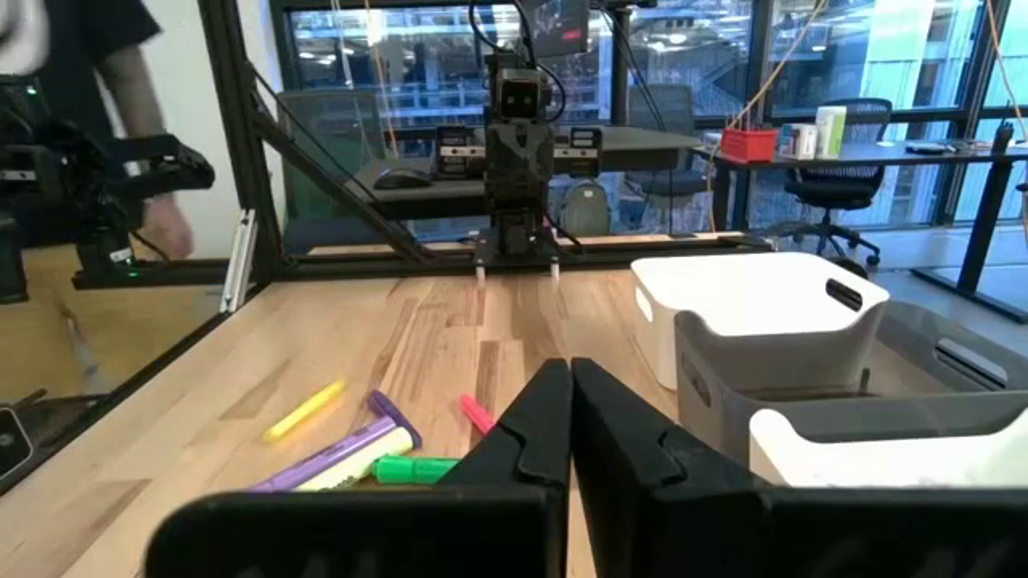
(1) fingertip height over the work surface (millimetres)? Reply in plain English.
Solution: The tool tip's height over the work surface is 201 millimeters.
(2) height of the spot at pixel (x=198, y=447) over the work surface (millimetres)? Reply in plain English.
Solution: Measured up from the work surface, the spot at pixel (x=198, y=447) is at 0 millimeters.
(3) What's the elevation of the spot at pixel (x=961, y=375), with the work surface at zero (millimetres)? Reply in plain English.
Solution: The spot at pixel (x=961, y=375) is 65 millimeters above the work surface.
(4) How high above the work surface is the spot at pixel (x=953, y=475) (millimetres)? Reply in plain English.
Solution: Measured up from the work surface, the spot at pixel (x=953, y=475) is at 64 millimeters.
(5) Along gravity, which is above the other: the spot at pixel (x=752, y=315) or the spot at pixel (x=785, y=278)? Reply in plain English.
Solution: Of the spot at pixel (x=752, y=315) and the spot at pixel (x=785, y=278), the spot at pixel (x=785, y=278) is higher.
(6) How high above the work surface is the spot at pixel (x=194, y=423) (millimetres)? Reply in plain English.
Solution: Relative to the work surface, the height of the spot at pixel (x=194, y=423) is 0 millimeters.
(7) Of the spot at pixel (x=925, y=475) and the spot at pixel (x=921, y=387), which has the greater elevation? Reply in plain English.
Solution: Of the spot at pixel (x=925, y=475) and the spot at pixel (x=921, y=387), the spot at pixel (x=925, y=475) is higher.
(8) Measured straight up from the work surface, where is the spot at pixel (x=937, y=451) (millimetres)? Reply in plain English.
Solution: Measured up from the work surface, the spot at pixel (x=937, y=451) is at 77 millimeters.
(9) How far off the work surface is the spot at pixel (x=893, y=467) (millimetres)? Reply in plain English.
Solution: Relative to the work surface, the height of the spot at pixel (x=893, y=467) is 71 millimeters.
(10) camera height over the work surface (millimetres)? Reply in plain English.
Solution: The lens's height over the work surface is 258 millimeters.
